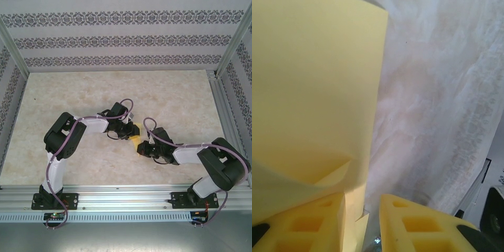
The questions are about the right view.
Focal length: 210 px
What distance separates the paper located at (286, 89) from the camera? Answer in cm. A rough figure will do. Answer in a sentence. Looking through the camera, the paper located at (286, 89) is about 6cm away.
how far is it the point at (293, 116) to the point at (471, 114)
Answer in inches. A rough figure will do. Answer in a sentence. The 3D distance between the point at (293, 116) and the point at (471, 114) comes to 9in.
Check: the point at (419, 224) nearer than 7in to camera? yes
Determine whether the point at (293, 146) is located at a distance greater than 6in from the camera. no
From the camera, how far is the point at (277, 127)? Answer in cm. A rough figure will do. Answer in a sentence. The estimated depth of the point at (277, 127) from the camera is 6cm.
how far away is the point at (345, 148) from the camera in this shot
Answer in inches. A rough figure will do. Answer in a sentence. The depth of the point at (345, 148) is 3in.
